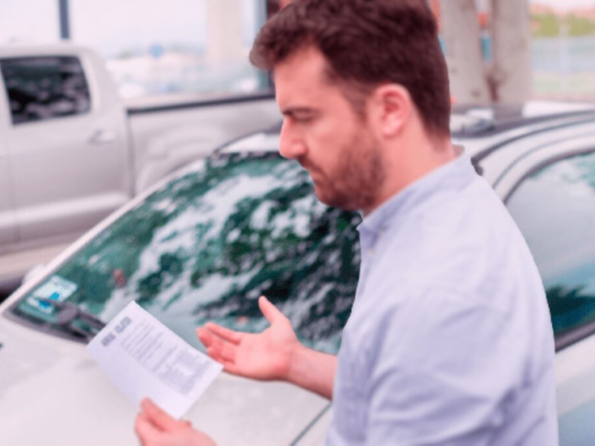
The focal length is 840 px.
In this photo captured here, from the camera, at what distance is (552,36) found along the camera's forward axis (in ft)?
94.8

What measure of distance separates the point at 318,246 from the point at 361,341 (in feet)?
4.43

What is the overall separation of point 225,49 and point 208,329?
10615 mm

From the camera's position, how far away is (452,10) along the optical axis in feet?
22.4

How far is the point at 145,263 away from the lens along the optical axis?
2.81 meters

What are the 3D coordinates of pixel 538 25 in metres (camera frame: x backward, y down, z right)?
(-29.78, -6.99, 8.54)

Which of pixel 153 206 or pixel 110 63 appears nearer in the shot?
pixel 153 206

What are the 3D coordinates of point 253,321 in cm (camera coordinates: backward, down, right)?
(-237, 28, -12)

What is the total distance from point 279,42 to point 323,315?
1131mm

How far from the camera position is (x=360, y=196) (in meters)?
1.32

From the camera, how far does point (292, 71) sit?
52.2 inches

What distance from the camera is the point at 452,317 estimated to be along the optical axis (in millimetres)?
1122

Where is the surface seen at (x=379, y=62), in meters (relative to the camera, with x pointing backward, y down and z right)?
(-1.26, -0.24, 0.12)

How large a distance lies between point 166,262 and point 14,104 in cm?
408

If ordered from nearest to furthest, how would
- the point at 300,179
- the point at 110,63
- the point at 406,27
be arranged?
the point at 406,27
the point at 300,179
the point at 110,63

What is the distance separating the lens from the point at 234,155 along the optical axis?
3184mm

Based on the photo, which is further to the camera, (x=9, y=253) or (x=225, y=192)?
(x=9, y=253)

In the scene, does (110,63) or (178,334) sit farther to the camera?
(110,63)

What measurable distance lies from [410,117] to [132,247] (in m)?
1.82

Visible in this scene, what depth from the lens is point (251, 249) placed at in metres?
2.67

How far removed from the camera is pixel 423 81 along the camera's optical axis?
128cm

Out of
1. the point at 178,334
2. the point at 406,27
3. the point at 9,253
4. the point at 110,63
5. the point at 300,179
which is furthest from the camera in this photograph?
the point at 110,63

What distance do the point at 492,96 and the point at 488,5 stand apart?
0.79 meters
